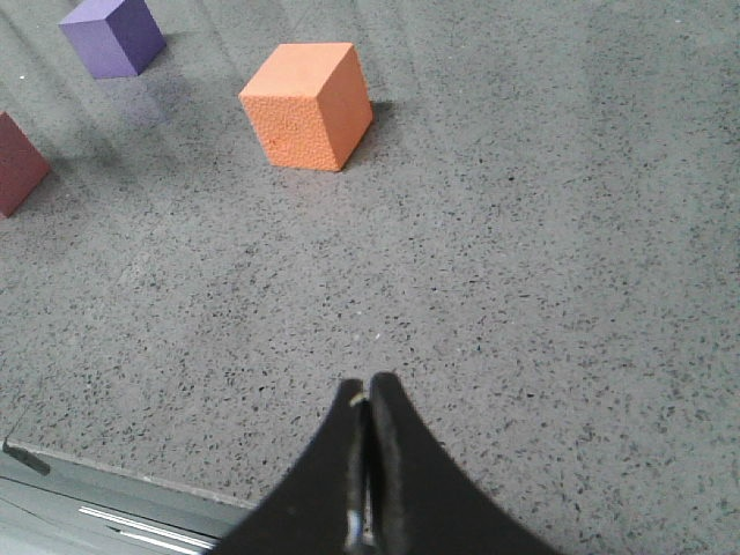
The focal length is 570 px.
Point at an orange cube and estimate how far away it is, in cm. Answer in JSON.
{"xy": [306, 103], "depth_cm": 35.7}
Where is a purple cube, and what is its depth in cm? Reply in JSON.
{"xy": [113, 35], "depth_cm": 54.0}
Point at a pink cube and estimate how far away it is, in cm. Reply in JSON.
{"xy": [24, 167], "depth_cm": 45.6}
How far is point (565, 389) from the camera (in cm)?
25.2
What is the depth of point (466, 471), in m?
0.239
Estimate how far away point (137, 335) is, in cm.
33.4
